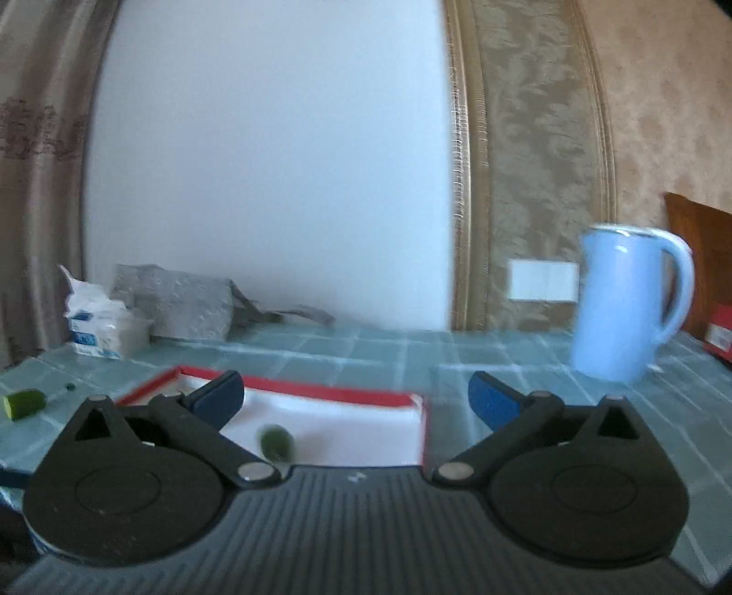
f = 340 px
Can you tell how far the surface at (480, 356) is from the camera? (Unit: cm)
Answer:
roughly 54.1 centimeters
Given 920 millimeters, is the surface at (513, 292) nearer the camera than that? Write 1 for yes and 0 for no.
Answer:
1
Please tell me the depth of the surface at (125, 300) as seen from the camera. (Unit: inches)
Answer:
roughly 20.5 inches
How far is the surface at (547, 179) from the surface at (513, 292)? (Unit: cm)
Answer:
roughly 27.1 centimeters
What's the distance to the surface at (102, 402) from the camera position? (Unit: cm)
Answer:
roughly 6.8 centimeters
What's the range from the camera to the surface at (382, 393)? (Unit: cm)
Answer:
roughly 35.7 centimeters
